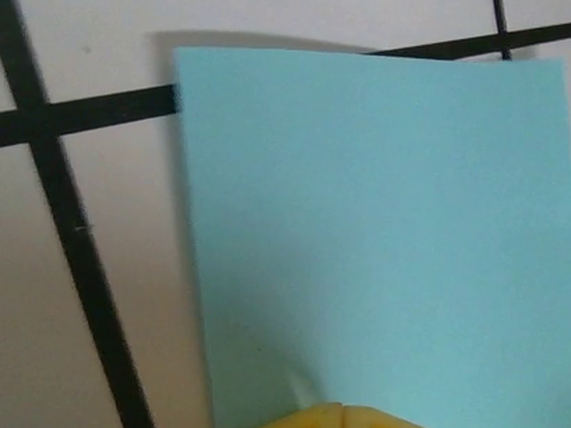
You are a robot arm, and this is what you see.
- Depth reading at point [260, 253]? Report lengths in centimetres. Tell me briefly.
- The estimated depth of point [260, 253] from the camera is 8.7 cm.
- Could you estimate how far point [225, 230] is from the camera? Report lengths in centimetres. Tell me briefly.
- Seen from the camera, point [225, 230] lies at a depth of 8.3 cm.
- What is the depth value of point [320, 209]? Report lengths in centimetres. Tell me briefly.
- From the lens, point [320, 209] is about 9.4 cm away.
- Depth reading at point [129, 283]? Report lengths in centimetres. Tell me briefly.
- The estimated depth of point [129, 283] from the camera is 7.5 cm.
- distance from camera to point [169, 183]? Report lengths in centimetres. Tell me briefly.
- In camera coordinates, point [169, 183] has a depth of 7.9 cm.
